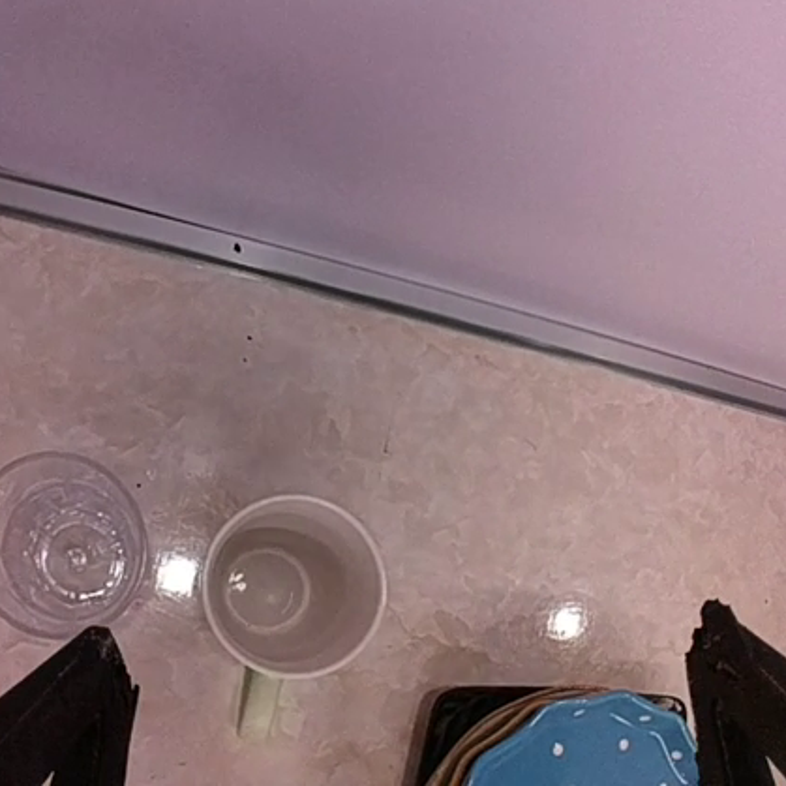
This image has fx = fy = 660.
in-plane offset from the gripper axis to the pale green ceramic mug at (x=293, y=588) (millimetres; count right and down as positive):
(-60, 199)
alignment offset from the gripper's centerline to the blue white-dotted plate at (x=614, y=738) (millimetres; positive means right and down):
(127, 268)
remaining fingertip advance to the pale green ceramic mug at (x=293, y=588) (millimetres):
196
